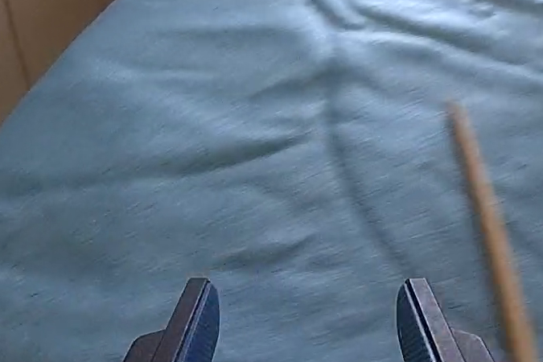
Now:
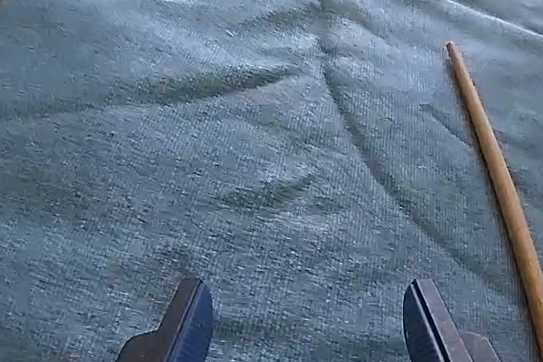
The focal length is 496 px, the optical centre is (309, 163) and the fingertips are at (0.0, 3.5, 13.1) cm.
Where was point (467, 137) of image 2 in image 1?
[463, 191]
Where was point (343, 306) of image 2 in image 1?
[334, 351]
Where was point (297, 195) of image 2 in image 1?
[297, 253]
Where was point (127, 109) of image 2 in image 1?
[148, 180]
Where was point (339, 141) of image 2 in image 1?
[338, 203]
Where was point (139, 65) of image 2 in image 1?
[159, 140]
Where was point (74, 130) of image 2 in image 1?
[102, 200]
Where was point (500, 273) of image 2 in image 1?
[486, 319]
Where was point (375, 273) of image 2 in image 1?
[363, 322]
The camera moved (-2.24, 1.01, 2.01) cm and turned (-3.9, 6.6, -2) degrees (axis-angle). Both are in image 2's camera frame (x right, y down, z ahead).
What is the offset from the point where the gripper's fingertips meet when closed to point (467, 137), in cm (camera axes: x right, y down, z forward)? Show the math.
Match in image 1: (463, 191)
Lens distortion: small
Without the rotation = (463, 191) rotated by (3.9, -6.6, 2) degrees = (402, 161)
Shift in x = 402 - 467 = -65 px
Pixels from centre = 402 - 309 = 93 px
Depth = (focal length * move right - pixels from centre * move ahead) / shift = (496 * (-2.24) - 93 * 2.01) / (-65) = (-1111.04 - 186.93) / (-65) = -1297.97 / (-65) = 20.0 cm
Right of the camera ~ 6.6 cm
Down from the camera ~ -1.1 cm
Offset = (right, down, depth) - fingertips = (6.6, -1.1, 20.0) - (0.0, 3.5, 13.1) = (6.6, -4.6, 6.9) cm
Would the fingertips close on that exact spot? no
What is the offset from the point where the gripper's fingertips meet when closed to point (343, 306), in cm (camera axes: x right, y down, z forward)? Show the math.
Match in image 1: (334, 351)
Lens distortion: small
Without the rotation = (334, 351) rotated by (3.9, -6.6, 2) degrees = (271, 313)
Shift in x = 271 - 343 = -72 px
Pixels from centre = 271 - 309 = -38 px
Depth = (focal length * move right - pixels from centre * move ahead) / shift = (496 * (-2.24) - (-38) * 2.01) / (-72) = (-1111.04 - (-76.38)) / (-72) = -1034.66 / (-72) = 14.4 cm
Right of the camera ~ 1.0 cm
Down from the camera ~ 4.3 cm
Offset = (right, down, depth) - fingertips = (1.0, 4.3, 14.4) - (0.0, 3.5, 13.1) = (1.0, 0.8, 1.3) cm
Would the fingertips close on that exact spot? maybe
